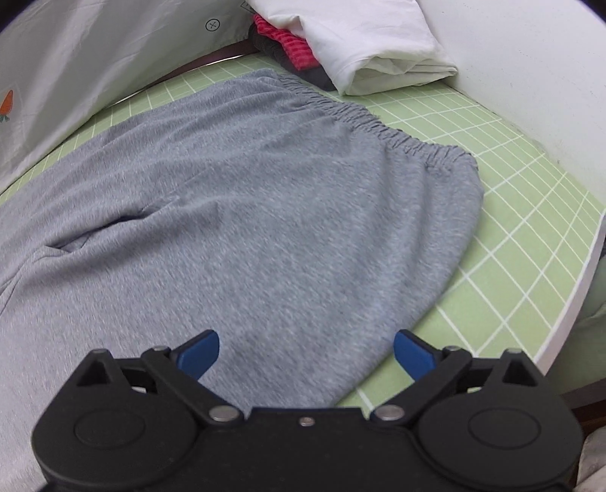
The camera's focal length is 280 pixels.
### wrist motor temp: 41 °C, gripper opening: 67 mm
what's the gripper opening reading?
67 mm

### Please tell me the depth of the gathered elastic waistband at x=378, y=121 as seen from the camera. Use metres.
0.265m

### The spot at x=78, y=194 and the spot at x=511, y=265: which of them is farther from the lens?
the spot at x=78, y=194

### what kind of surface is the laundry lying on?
It's on a light green surface with a grid of white lines.

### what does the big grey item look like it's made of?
soft knit fabric, maybe cotton jersey

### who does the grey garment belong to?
can't tell from the photo

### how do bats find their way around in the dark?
Most of them use echolocation, making calls and listening for the echoes.

